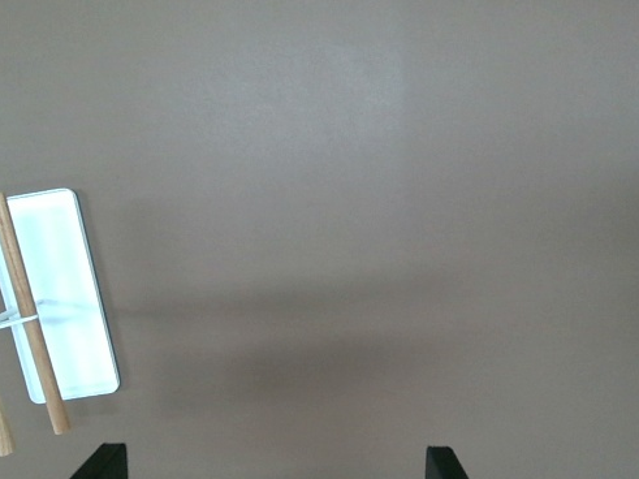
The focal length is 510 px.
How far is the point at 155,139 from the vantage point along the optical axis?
1.765 feet

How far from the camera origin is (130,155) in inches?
21.24

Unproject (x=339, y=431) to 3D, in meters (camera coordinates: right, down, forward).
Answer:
(0.023, 0.229, 0.590)

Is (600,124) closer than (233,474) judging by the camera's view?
Yes

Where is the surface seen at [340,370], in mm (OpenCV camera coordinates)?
(24, 152, 580)

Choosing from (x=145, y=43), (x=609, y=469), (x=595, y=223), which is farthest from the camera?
(x=609, y=469)

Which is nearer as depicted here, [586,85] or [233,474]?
[586,85]

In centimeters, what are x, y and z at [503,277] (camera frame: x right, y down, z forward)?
(20.6, 4.4, 56.9)

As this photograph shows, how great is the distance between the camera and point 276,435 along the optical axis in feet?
1.934

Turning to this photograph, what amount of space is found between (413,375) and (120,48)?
18.82 inches

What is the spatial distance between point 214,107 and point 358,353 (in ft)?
1.031

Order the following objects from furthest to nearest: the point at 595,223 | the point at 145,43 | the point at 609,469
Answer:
the point at 609,469
the point at 595,223
the point at 145,43

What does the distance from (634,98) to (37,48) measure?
62.8 centimetres

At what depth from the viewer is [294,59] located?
20.88 inches

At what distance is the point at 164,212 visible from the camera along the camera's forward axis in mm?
549

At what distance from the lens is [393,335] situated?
0.575 meters

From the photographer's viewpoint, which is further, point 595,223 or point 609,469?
point 609,469

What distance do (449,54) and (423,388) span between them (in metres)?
0.371

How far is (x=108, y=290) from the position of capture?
0.559 meters

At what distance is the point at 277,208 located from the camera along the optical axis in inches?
21.72

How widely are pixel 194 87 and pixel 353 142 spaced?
0.576 ft

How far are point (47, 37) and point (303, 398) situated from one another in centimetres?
47.8

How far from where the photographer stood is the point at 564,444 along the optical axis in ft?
1.967
